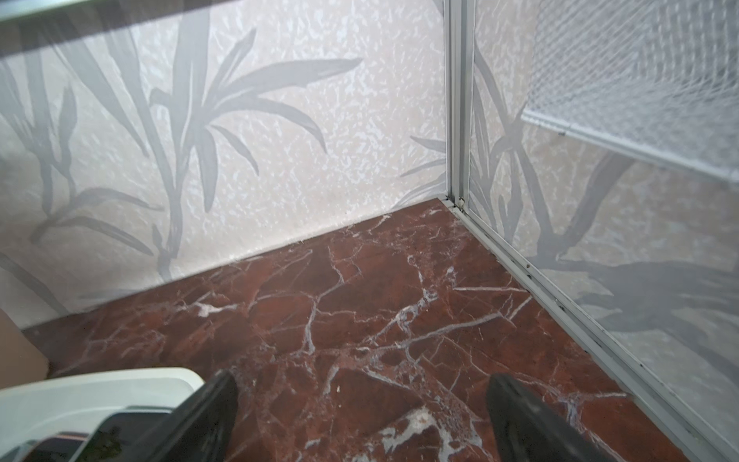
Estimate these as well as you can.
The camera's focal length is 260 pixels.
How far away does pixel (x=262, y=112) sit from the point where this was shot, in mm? Somewhere near 421 mm.
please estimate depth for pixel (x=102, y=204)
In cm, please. Its depth is about 42.4 cm.
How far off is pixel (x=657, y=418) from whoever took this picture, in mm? Maybe 221 mm.
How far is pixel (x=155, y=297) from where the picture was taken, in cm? Roughly 45.0 cm from the viewpoint.
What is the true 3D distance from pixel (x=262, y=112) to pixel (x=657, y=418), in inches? It comes to 21.8 in.
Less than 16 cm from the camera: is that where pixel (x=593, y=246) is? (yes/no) No
